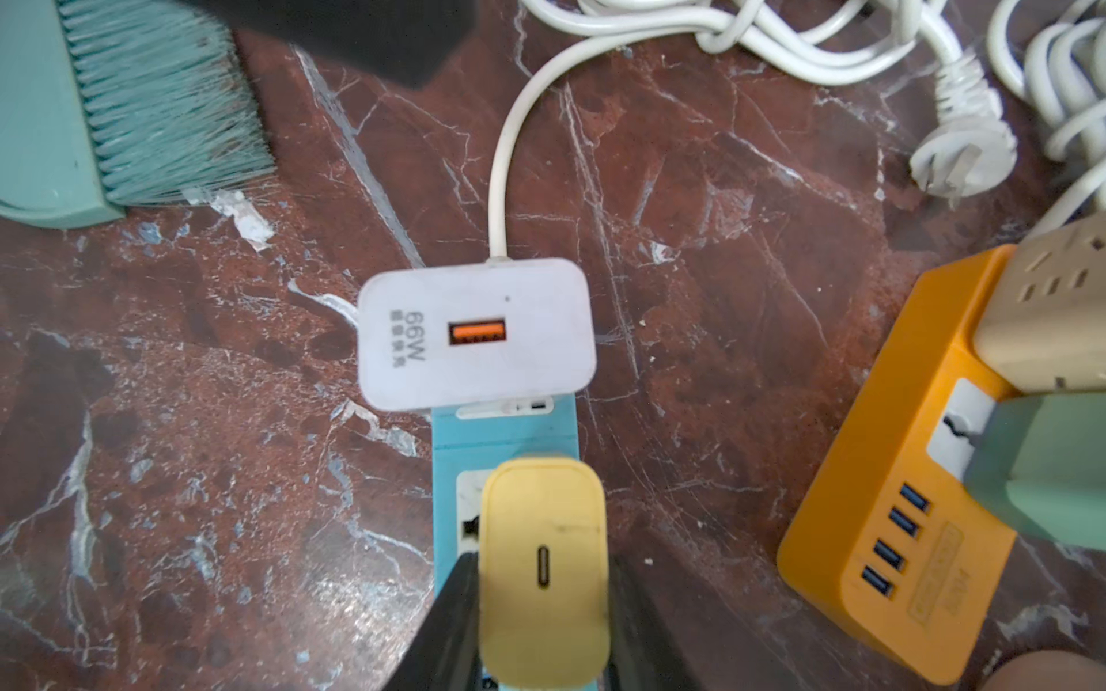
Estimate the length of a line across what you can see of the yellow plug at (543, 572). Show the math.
Physical span ≈ 2.7 cm
Opposite edges: (479, 572), (608, 572)
Span in pixels = 608 - 479 = 129 px
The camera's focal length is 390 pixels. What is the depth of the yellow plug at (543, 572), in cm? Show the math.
Depth = focal length × physical span / span in pixels = 390 × 2.7 / 129 = 8.2 cm
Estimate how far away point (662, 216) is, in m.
0.18
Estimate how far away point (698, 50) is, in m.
0.20
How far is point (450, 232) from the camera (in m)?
0.17
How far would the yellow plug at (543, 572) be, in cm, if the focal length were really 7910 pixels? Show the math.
Depth = focal length × physical span / span in pixels = 7910 × 2.7 / 129 = 165.6 cm
